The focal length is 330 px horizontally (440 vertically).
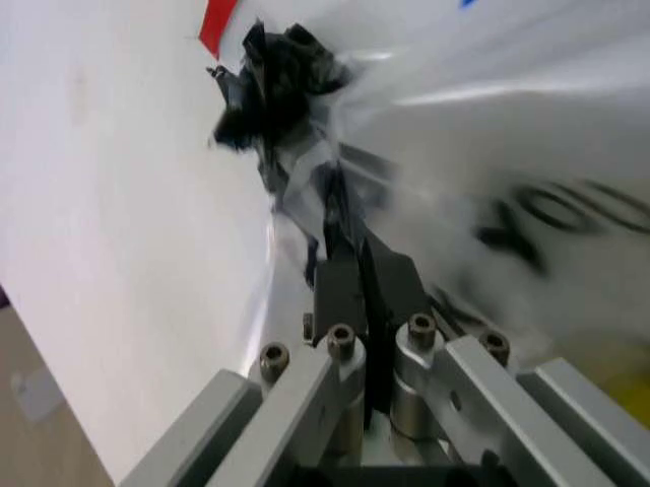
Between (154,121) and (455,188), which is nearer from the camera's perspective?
(455,188)

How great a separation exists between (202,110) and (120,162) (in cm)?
16.2

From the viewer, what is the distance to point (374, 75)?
18.8cm

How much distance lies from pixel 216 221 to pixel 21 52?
1.257ft

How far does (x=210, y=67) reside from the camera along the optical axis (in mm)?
280

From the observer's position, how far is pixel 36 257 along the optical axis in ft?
2.000

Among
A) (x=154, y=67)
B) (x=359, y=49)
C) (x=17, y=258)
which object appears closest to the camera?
(x=359, y=49)

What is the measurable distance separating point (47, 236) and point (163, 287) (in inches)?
12.55

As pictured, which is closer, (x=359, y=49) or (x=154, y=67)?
(x=359, y=49)

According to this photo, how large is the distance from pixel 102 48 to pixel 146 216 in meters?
0.143

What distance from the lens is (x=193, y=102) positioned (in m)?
0.301

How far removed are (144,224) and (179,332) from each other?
107 millimetres

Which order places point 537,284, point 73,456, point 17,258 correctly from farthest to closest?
point 73,456
point 17,258
point 537,284

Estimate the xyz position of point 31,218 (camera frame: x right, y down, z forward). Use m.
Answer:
(-0.512, -0.037, 0.575)

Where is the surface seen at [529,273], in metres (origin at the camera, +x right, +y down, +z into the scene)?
(0.101, 0.010, 0.160)

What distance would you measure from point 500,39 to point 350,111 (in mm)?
79

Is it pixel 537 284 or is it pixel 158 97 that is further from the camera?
pixel 158 97

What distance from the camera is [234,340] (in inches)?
14.01

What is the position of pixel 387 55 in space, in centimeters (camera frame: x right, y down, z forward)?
(3.9, -8.7, 19.9)

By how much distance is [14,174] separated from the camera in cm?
56.4

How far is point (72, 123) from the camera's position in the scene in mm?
425

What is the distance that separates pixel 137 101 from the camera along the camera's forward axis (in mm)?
344

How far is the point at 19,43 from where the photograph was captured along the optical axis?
17.67 inches
